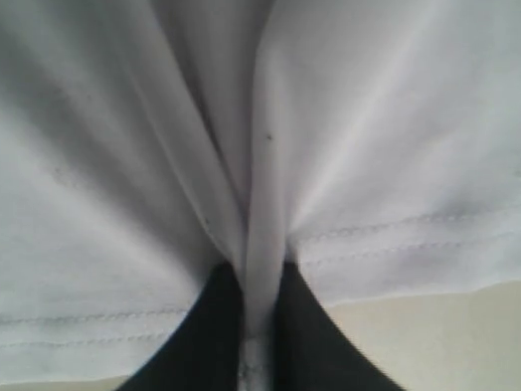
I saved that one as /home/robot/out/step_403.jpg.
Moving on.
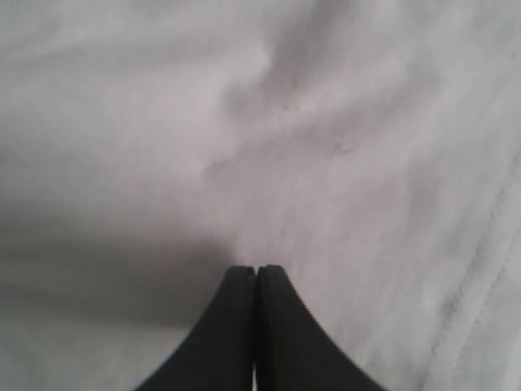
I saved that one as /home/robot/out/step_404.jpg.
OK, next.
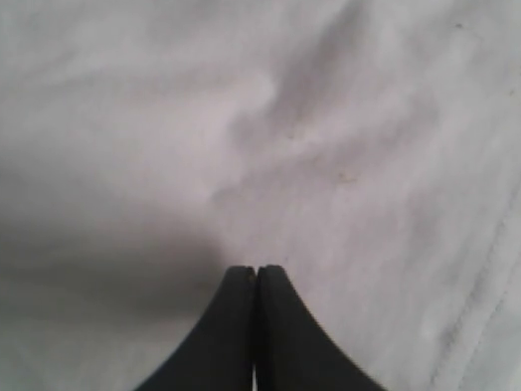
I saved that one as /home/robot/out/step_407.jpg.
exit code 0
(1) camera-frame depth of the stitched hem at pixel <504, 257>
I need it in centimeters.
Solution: 15.0
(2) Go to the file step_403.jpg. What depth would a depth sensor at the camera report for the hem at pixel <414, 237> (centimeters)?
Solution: 13.2
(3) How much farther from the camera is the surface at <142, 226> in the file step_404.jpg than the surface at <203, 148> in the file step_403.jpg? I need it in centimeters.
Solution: 2.2
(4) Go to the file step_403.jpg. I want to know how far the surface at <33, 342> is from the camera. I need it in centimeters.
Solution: 13.8
